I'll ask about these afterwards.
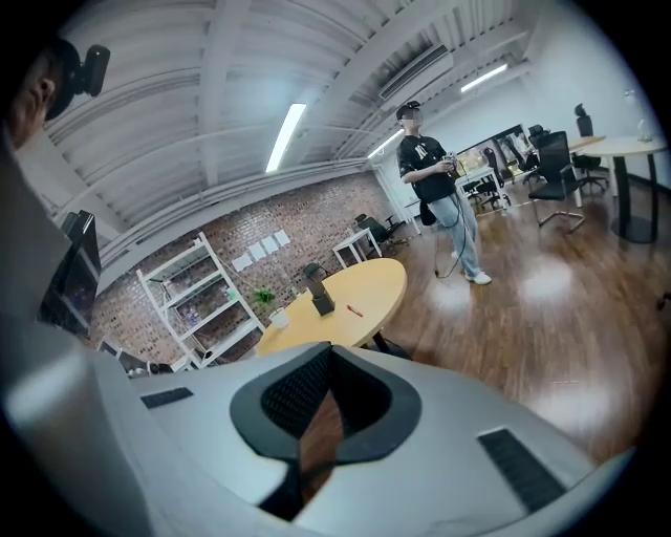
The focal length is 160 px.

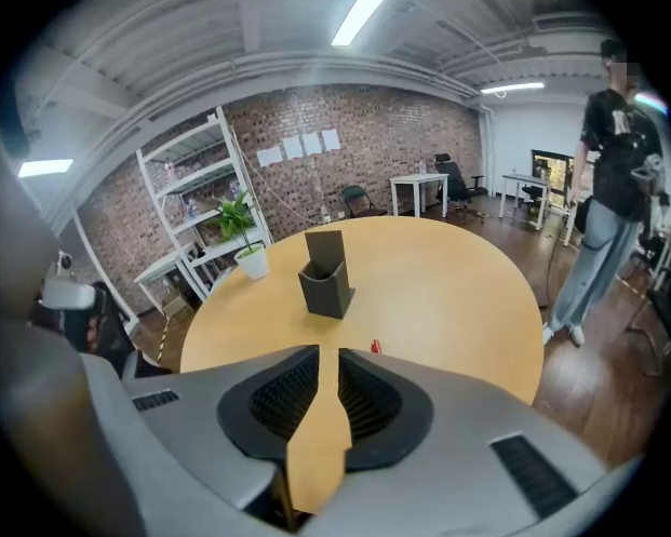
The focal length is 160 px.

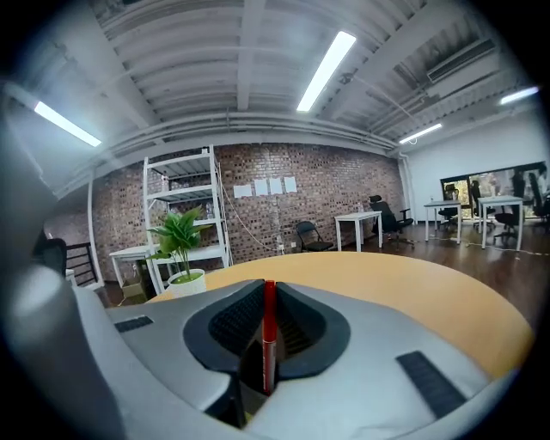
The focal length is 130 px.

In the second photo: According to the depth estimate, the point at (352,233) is 0.70 meters from the camera.
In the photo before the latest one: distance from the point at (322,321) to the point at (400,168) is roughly 2.94 meters
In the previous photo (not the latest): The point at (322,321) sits 0.32 meters from the camera.
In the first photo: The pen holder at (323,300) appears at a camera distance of 0.76 meters.
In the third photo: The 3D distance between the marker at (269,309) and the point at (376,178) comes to 4.09 meters.
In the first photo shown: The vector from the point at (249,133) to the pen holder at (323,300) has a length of 2.55 meters.
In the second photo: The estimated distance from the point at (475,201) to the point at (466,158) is 1.10 meters.
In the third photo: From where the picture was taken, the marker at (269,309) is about 0.10 meters away.
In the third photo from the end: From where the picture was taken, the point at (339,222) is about 3.70 meters away.
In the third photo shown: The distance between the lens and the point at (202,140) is 1.93 meters.
